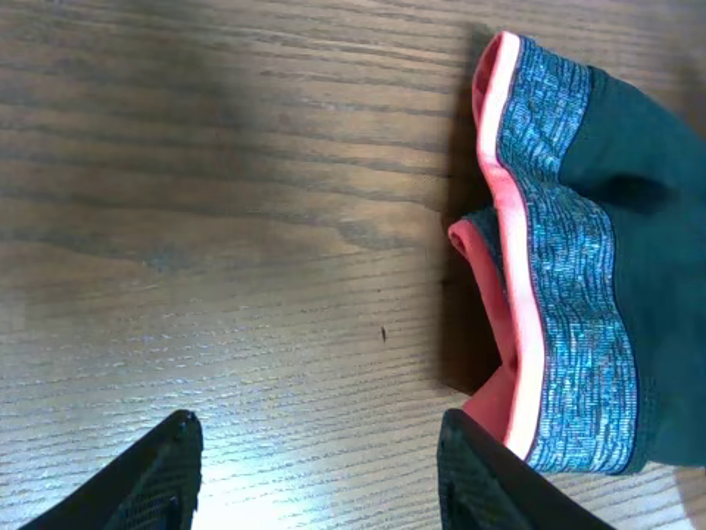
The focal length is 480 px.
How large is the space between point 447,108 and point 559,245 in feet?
0.289

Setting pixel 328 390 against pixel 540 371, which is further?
pixel 328 390

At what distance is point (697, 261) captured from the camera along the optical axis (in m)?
0.235

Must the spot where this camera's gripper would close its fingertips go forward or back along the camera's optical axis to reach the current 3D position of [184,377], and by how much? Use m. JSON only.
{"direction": "forward", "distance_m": 0.080}

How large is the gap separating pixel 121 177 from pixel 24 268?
4.6cm

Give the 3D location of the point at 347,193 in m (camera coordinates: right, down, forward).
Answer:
(-0.003, -0.031, 0.208)

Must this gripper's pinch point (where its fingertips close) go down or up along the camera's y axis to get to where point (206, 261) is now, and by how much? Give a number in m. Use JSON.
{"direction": "up", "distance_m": 0.035}

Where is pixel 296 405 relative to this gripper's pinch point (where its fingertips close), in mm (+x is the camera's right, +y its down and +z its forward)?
(-14, 23, 97)

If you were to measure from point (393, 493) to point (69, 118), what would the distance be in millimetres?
197

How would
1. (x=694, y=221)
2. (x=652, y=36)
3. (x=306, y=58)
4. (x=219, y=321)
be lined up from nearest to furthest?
1. (x=219, y=321)
2. (x=306, y=58)
3. (x=694, y=221)
4. (x=652, y=36)

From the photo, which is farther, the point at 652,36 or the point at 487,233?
the point at 652,36

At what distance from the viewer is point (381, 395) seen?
20.7 centimetres

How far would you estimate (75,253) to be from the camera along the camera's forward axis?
6.40 inches

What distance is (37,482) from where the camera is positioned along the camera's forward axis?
0.153 metres

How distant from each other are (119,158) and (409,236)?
0.125 meters

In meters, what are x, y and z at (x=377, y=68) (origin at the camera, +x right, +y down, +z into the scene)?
(0.011, -0.089, 0.218)

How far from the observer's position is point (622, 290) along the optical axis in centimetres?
20.1

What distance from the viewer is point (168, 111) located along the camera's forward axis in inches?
7.07

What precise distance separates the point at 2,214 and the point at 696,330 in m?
0.290

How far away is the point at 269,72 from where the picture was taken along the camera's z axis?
0.197 m

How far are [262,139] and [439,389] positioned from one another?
134 mm

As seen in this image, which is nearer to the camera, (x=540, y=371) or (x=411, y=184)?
(x=540, y=371)

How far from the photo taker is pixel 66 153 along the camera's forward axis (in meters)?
0.164

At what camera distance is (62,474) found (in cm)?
15.6

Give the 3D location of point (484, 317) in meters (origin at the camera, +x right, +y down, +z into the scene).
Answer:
(0.061, 0.025, 0.231)

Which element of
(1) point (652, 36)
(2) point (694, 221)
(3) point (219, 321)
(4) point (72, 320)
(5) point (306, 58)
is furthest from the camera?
(1) point (652, 36)

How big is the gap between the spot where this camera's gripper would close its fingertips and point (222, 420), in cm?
9.7
